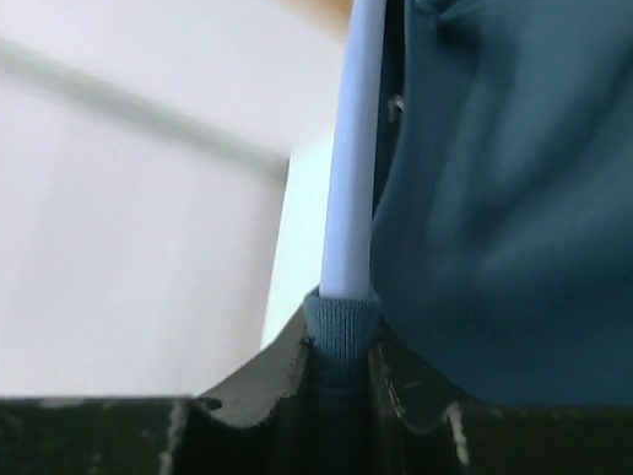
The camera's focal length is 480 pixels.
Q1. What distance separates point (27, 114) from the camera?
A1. 34.7 in or so.

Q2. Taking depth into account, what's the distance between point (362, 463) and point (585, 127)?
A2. roughly 7.0 in

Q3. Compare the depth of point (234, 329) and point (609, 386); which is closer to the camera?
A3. Going with point (609, 386).

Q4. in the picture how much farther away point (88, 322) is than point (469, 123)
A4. My estimate is 26.5 in.

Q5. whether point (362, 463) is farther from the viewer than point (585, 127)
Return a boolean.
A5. false

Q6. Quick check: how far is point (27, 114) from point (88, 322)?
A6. Somewhere around 15.2 in.

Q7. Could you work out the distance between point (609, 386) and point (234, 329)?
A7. ~36.1 in

